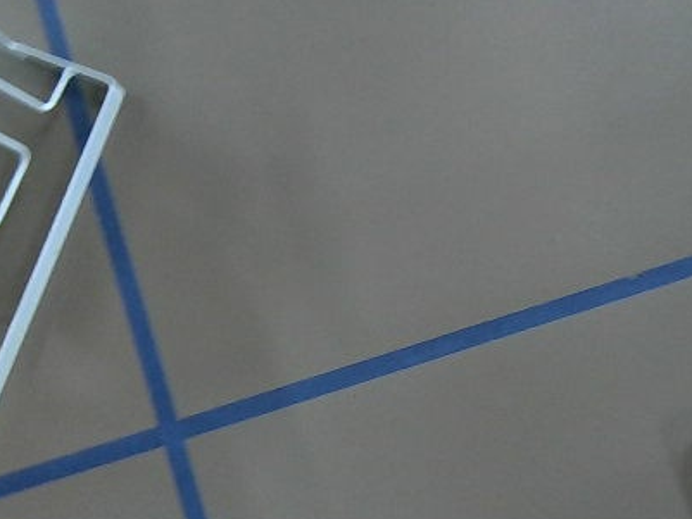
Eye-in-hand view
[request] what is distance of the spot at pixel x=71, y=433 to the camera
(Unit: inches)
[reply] 15.5 inches
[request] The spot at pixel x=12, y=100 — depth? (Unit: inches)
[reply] 16.5 inches
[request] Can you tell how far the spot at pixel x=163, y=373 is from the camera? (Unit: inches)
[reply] 15.5 inches
